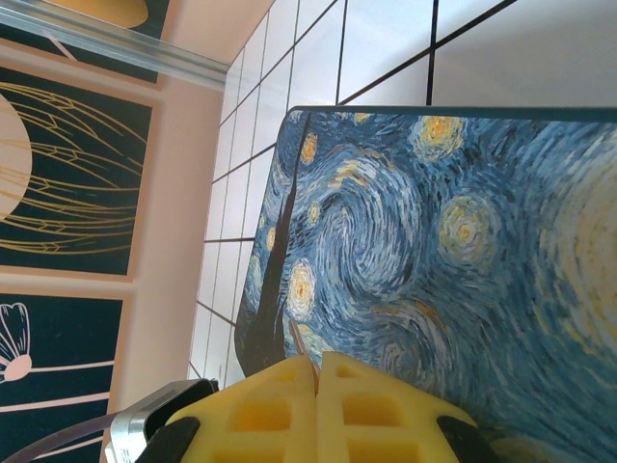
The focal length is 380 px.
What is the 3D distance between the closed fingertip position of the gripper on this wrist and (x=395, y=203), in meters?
0.048

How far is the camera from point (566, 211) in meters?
0.062

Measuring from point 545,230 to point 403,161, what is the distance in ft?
0.135

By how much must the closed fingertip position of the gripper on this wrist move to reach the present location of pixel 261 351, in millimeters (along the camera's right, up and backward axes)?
(-22, -15, -69)

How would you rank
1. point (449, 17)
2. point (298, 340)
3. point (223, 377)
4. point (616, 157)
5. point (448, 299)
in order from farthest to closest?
point (223, 377)
point (449, 17)
point (298, 340)
point (448, 299)
point (616, 157)

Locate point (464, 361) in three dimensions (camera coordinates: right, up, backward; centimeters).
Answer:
(3.1, -2.5, -7.5)

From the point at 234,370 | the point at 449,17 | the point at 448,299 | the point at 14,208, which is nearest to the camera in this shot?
the point at 448,299

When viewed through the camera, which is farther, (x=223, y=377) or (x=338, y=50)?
(x=223, y=377)

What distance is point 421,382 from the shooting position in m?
0.084

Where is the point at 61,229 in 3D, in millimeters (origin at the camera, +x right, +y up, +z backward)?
(-407, 11, -621)

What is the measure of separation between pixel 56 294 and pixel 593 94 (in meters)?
0.717

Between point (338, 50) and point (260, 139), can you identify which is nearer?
point (338, 50)

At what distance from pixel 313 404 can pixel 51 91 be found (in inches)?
29.32

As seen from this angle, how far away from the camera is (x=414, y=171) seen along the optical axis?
0.094 m

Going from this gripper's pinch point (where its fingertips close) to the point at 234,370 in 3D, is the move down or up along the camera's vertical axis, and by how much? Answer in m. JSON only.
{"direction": "down", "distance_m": 0.116}

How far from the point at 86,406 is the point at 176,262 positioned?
0.276 meters

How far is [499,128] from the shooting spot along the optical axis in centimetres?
7.5

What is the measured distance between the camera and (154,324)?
67.7 centimetres

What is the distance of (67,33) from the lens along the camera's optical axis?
2.024 feet

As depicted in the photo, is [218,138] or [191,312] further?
[191,312]

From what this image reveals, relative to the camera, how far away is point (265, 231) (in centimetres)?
17.4

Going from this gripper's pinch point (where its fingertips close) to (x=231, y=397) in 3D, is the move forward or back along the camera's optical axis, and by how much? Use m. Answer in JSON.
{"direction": "back", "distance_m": 0.023}

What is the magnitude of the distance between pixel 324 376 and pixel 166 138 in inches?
27.77

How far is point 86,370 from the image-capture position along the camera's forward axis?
2.061 ft

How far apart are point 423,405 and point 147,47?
75.9 cm

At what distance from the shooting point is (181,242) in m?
0.701

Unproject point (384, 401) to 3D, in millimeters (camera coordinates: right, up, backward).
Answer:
(14, -31, -70)
